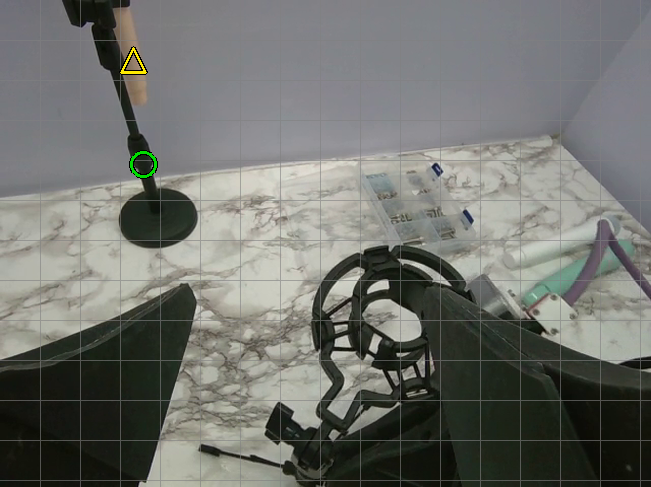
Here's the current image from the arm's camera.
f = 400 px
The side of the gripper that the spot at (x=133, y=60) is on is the left.
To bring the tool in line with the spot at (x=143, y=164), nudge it left.
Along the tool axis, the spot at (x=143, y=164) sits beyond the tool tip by 326 mm.
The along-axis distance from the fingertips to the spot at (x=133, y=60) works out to 363 mm.
